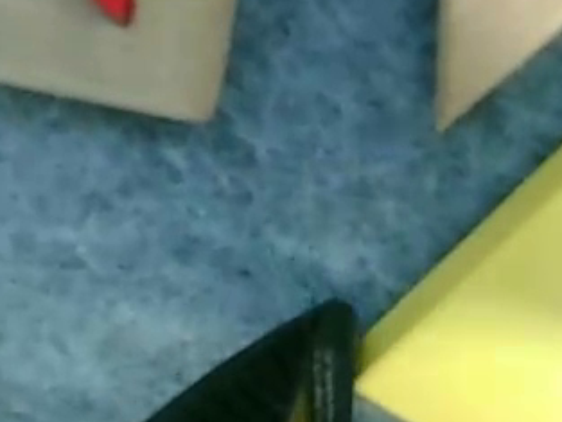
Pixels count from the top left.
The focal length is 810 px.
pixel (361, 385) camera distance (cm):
11
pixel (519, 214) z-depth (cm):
10
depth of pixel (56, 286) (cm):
12
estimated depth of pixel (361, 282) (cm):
11
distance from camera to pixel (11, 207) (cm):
11
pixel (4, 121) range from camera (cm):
11
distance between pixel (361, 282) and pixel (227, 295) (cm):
2
